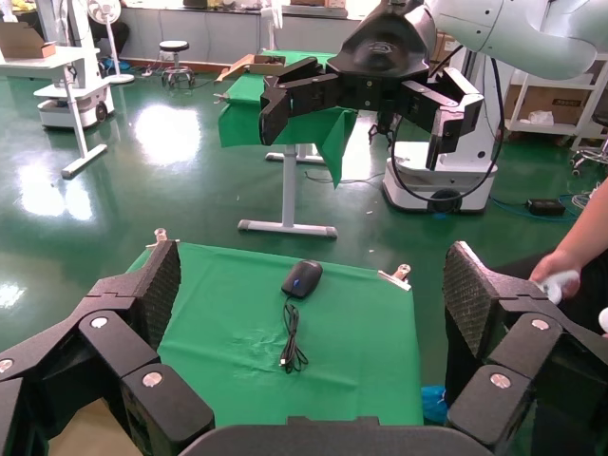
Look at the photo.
> Pixel x=189, y=220 vs pixel x=232, y=293, which is nearer the lens?
Pixel x=232, y=293, by the look of it.
> Give me the range from the camera to pixel x=24, y=308.
It's 1.85 m away.
> Which of pixel x=313, y=301 or pixel x=352, y=224 is the shorter distance from the camera?
The nearer one is pixel x=313, y=301.
> Which is farther out, pixel x=198, y=368 or pixel x=322, y=196?
My answer is pixel x=322, y=196.
